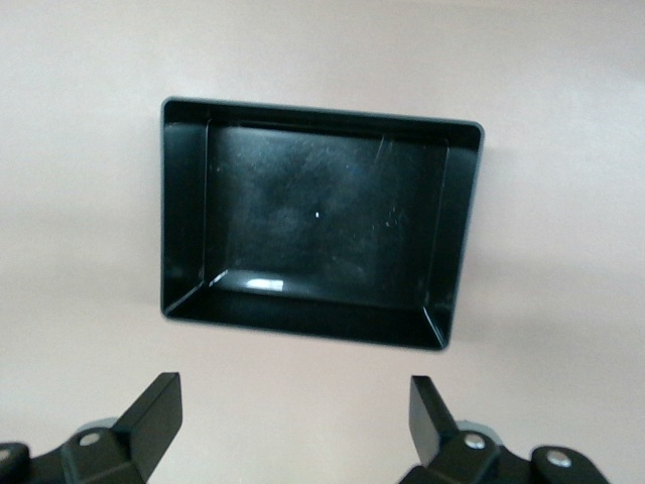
[INFO] L/R of the empty black box seen at <186, 221> w.r.t. gripper: left
[INFO] remaining stroke from the gripper tips to the empty black box seen at <186, 221> (metres): 0.32
[INFO] gripper-frame up/down to the empty black box seen at <186, 221> (metres; positive means up): 0.05
